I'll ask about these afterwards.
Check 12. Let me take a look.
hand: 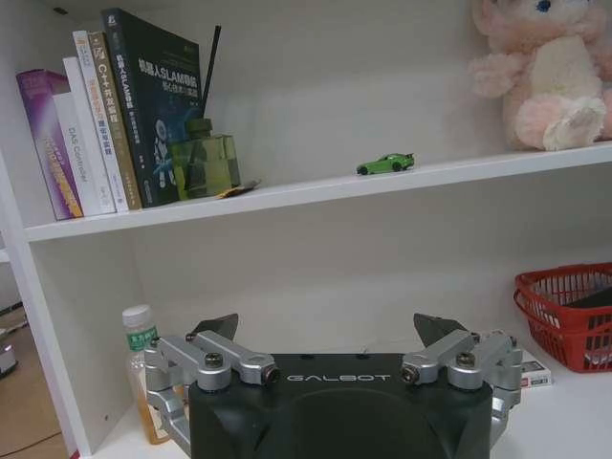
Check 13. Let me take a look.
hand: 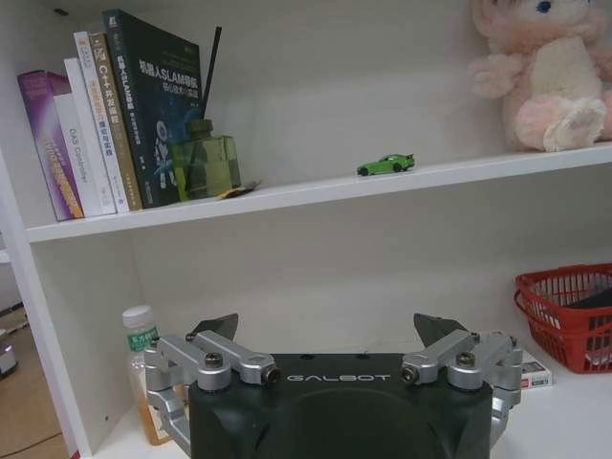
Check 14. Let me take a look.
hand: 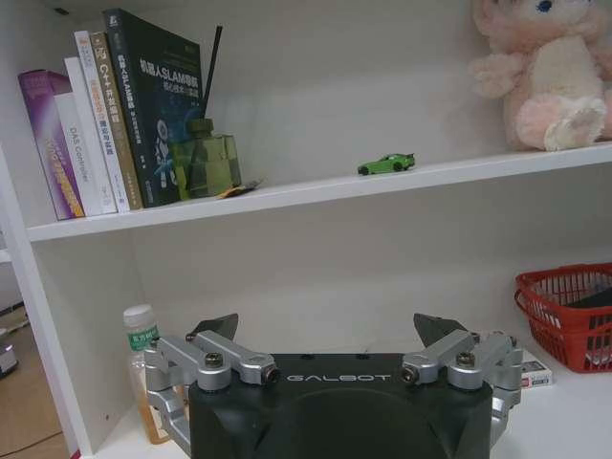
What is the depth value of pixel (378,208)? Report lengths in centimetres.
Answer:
70.0 centimeters.
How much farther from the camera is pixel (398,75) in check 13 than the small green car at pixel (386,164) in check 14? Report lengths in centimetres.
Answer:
12.7 centimeters.
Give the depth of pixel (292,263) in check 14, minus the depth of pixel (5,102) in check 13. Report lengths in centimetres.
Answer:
24.3 centimeters.
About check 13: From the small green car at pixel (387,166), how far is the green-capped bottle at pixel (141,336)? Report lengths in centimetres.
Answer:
42.8 centimeters.
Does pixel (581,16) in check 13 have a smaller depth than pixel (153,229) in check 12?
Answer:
Yes.
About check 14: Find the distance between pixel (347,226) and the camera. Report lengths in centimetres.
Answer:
70.9 centimeters.
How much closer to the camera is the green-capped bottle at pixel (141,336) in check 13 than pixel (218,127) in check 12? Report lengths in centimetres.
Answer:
14.5 centimeters.
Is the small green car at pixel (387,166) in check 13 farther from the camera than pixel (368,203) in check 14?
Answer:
No.
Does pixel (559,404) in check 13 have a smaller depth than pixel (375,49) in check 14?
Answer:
Yes.
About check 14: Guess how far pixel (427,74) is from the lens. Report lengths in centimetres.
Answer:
64.9 centimeters.
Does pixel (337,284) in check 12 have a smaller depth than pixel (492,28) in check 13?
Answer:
No.
